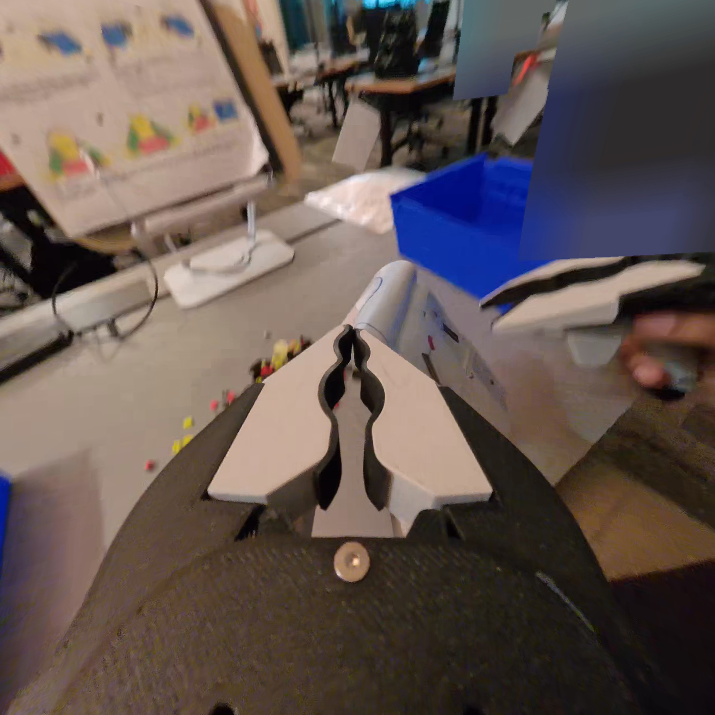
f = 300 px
> the depth at the blue bin near x=456, y=228 in centimetres?
37.3 cm
> The spot at pixel x=487, y=273 and the spot at pixel x=465, y=579: which one is nearer to the camera?
The spot at pixel x=465, y=579
> is the camera less than 8 cm away from the booklet near x=437, y=333
Write 1 for yes and 0 for no.
0
